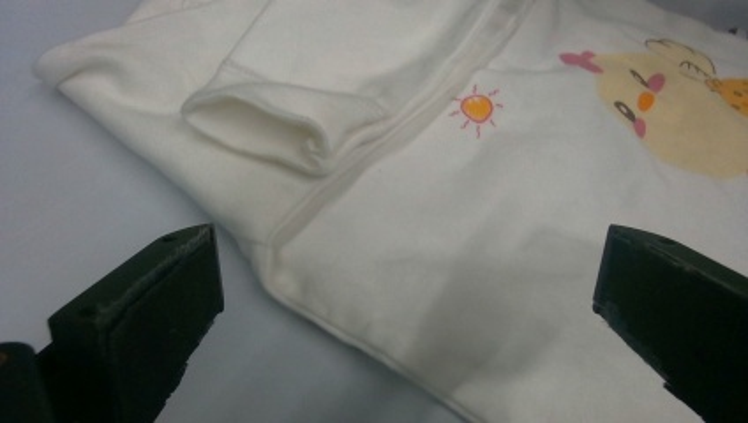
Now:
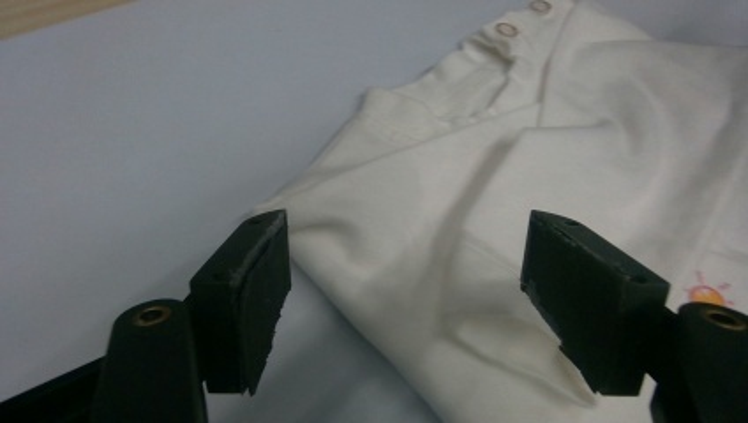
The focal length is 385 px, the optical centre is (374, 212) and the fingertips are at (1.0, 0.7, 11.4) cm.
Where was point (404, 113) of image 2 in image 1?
out of view
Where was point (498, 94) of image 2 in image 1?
out of view
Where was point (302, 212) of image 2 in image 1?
[86, 57]
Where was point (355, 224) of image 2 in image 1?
[134, 68]
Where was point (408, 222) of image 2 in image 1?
[185, 65]
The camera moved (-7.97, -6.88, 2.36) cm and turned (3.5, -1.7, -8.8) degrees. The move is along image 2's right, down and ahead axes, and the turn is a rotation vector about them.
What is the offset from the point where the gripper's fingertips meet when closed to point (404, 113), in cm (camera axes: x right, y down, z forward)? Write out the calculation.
In image 1: out of view, so can't triangulate
Depth by eye ≈ 17.5 cm
Right of the camera = (x - centre x) · depth / focal length = (404 - 374) · 17.5 / 385 = 1.4 cm
Down from the camera = (y - centre y) · depth / focal length = (113 - 212) · 17.5 / 385 = -4.5 cm
Offset = (right, down, depth) - fingertips = (1.4, -4.5, 17.5) - (1.0, 0.7, 11.4) = (0.4, -5.2, 6.1) cm
Between the fingers? no
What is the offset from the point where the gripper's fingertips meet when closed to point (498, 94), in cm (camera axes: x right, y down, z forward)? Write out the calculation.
In image 1: out of view, so can't triangulate
Depth by eye ≈ 19.4 cm
Right of the camera = (x - centre x) · depth / focal length = (498 - 374) · 19.4 / 385 = 6.2 cm
Down from the camera = (y - centre y) · depth / focal length = (94 - 212) · 19.4 / 385 = -5.9 cm
Offset = (right, down, depth) - fingertips = (6.2, -5.9, 19.4) - (1.0, 0.7, 11.4) = (5.2, -6.6, 8.0) cm
Between the fingers? no
